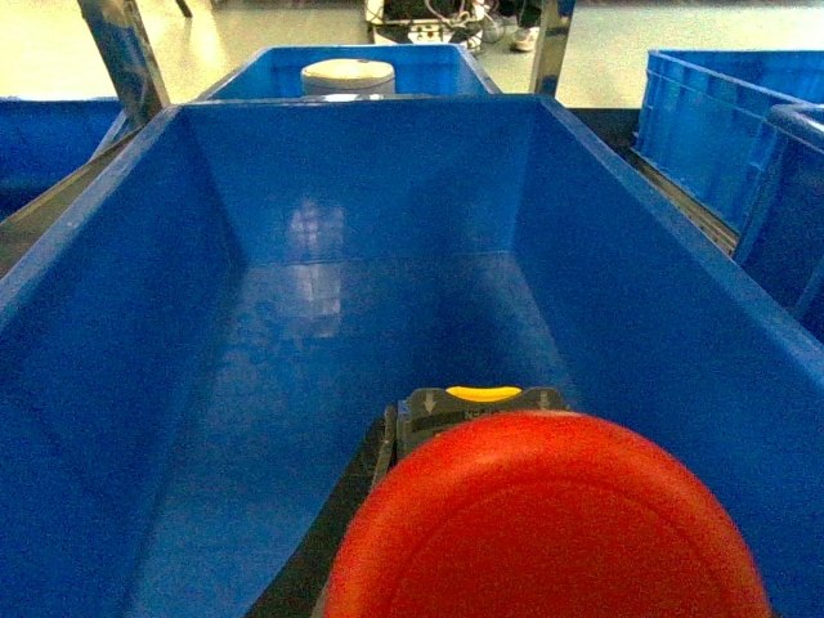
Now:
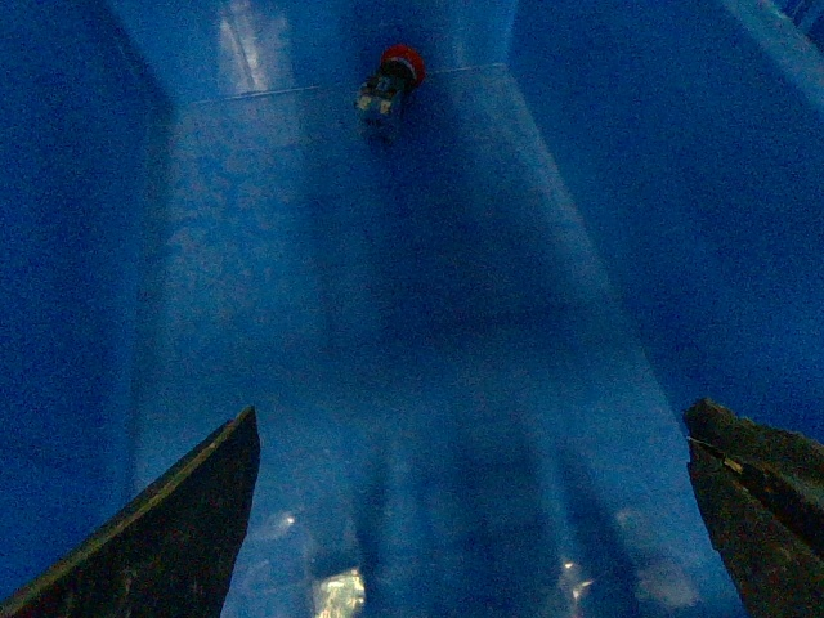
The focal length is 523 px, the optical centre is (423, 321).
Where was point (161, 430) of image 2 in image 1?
[181, 504]
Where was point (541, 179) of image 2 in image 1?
[532, 335]
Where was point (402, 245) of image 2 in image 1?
[411, 376]
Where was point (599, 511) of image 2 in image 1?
hidden
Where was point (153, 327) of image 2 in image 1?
[195, 422]
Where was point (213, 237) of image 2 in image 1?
[257, 359]
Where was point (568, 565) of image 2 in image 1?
out of view
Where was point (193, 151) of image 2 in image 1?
[255, 297]
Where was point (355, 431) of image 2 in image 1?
hidden
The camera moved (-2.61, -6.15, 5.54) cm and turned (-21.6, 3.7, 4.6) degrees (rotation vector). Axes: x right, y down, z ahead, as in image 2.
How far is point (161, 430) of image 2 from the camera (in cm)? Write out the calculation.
In image 1: (181, 504)
Lens distortion: small
Without the rotation = (181, 504) rotated by (21.6, -3.7, -4.6) degrees = (163, 322)
Disparity in y = 322 − 430 = -108 px
Pixels from centre = 322 − 321 = 1 px
Depth = (focal length × move down − pixels from centre × move ahead) ÷ disparity = (523 × (-6.15) − 1 × 5.54) ÷ (-108) = (-3216.45 − 5.54) ÷ (-108) = -3221.99 ÷ (-108) = 29.8 cm
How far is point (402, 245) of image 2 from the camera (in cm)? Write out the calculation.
In image 1: (411, 376)
Lens distortion: small
Without the rotation = (411, 376) rotated by (21.6, -3.7, -4.6) degrees = (372, 177)
Disparity in y = 177 − 245 = -68 px
Pixels from centre = 177 − 321 = -144 px
Depth = (focal length × move down − pixels from centre × move ahead) ÷ disparity = (523 × (-6.15) − (-144) × 5.54) ÷ (-68) = (-3216.45 − (-797.76)) ÷ (-68) = -2418.69 ÷ (-68) = 35.6 cm
